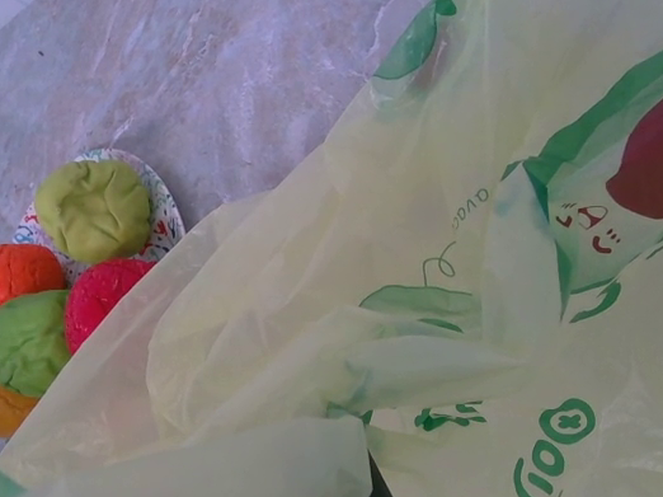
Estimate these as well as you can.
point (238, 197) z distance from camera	30.0 cm
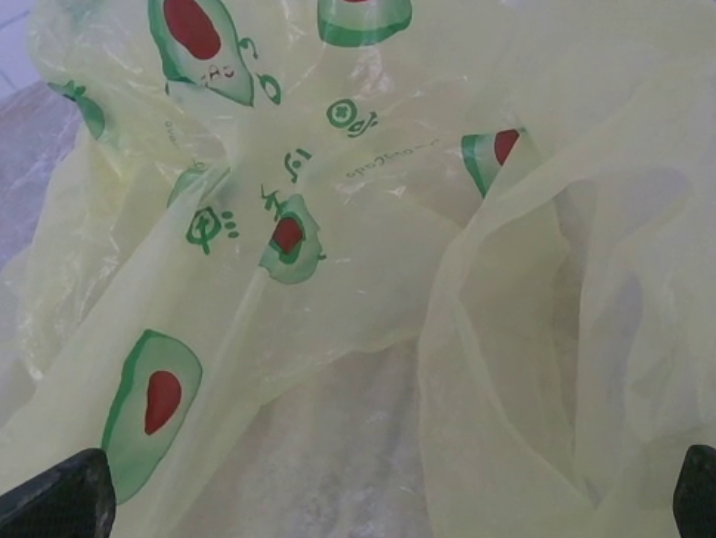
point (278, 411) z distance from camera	23.0 cm
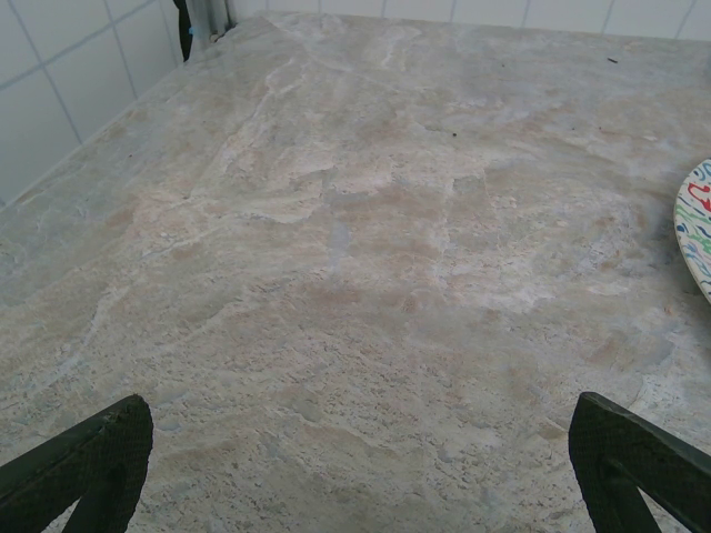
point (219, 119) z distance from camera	29.6 cm
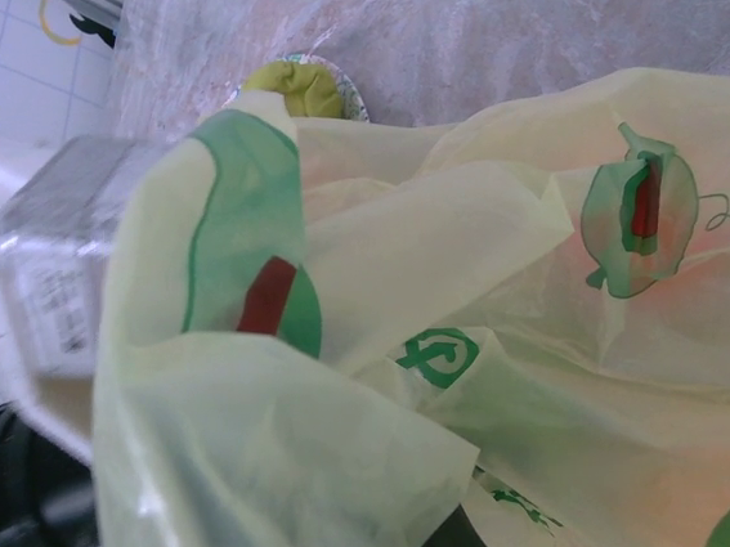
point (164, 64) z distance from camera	60.2 cm
